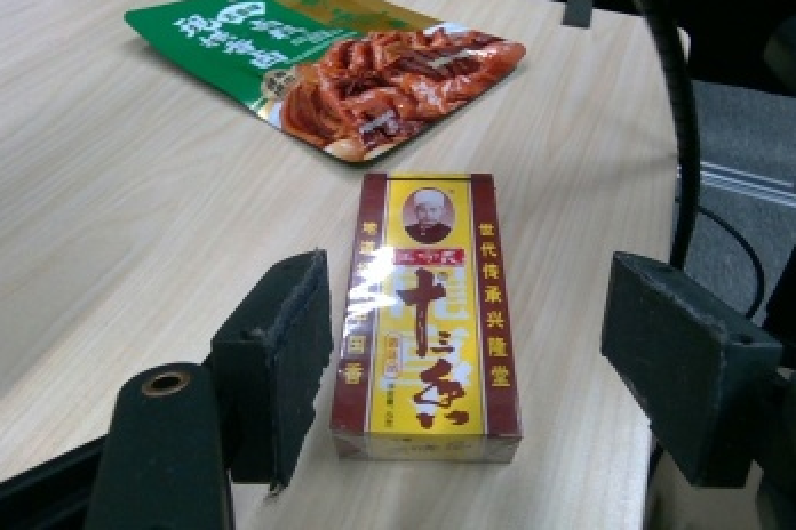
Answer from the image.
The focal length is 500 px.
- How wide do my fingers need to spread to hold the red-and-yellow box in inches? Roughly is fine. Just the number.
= 2
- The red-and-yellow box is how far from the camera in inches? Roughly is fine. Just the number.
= 7
